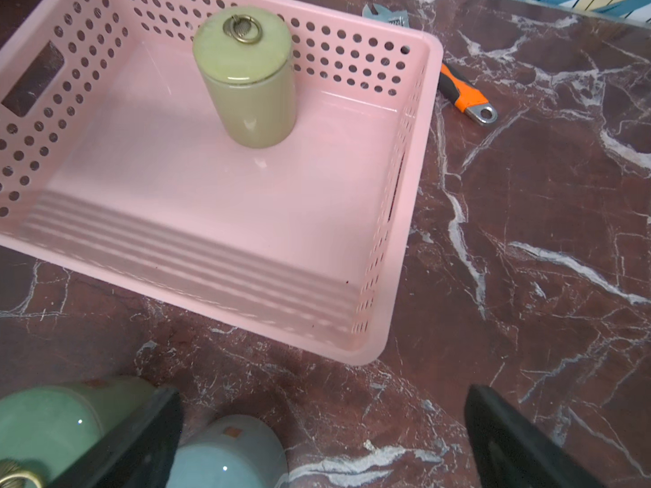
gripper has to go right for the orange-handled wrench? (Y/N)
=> Y.
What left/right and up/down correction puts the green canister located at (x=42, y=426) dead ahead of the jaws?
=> Left 14.4 centimetres, then down 6.5 centimetres.
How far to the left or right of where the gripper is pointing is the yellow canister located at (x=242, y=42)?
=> Left 6.4 centimetres.
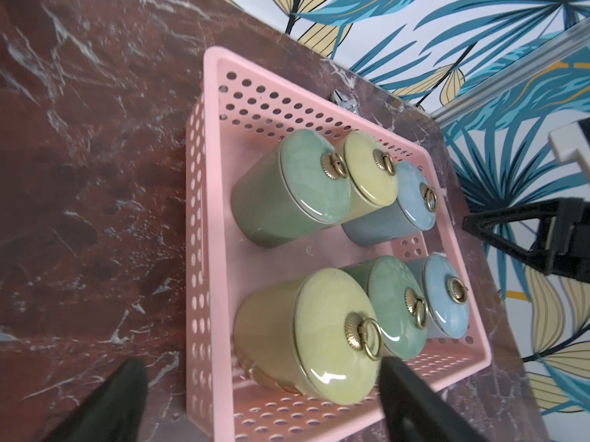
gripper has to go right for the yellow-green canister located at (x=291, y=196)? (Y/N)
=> Y.
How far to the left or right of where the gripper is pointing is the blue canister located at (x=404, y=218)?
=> Right 15.7 centimetres.
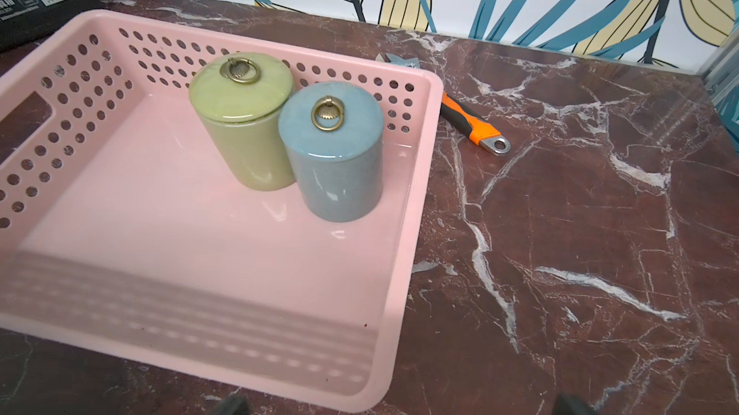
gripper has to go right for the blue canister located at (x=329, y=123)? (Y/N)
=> N.
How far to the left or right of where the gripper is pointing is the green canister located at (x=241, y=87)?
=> Left 12.1 centimetres.
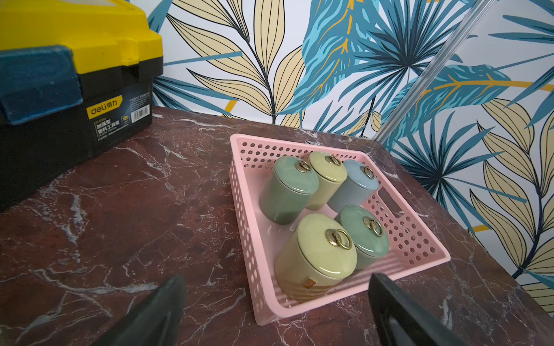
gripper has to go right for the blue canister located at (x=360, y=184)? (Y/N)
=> Y.
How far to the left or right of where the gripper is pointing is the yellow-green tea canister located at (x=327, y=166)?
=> Right 9.3 centimetres.
